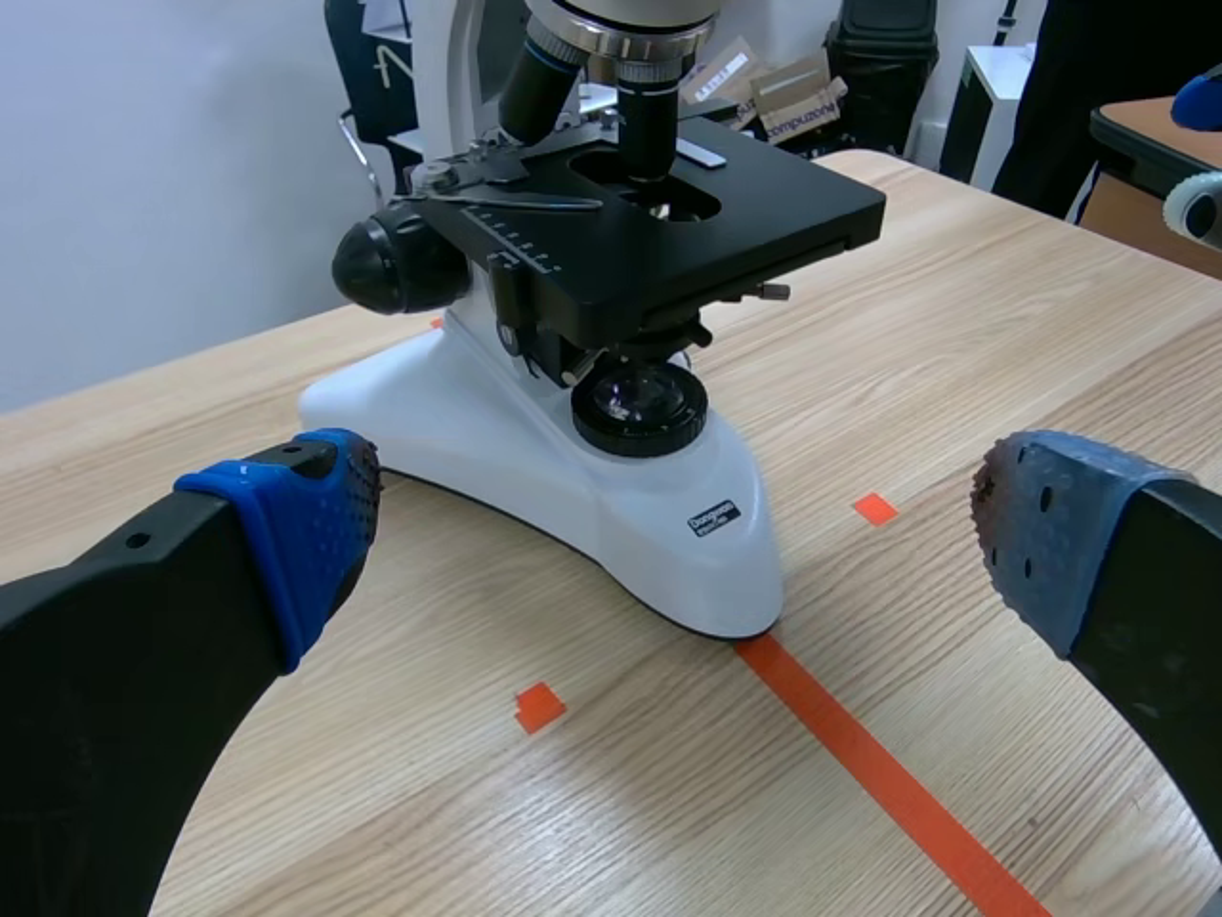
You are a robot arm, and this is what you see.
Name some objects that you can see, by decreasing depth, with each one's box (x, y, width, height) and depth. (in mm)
1. black trash bin: [827, 0, 112, 155], 1984 mm
2. cardboard box: [750, 50, 98, 95], 1958 mm
3. cardboard box: [680, 36, 88, 94], 1912 mm
4. orange tape: [853, 493, 44, 32], 418 mm
5. orange tape: [516, 682, 51, 52], 331 mm
6. orange tape: [735, 634, 315, 283], 285 mm
7. white and black microscope: [300, 0, 584, 638], 259 mm

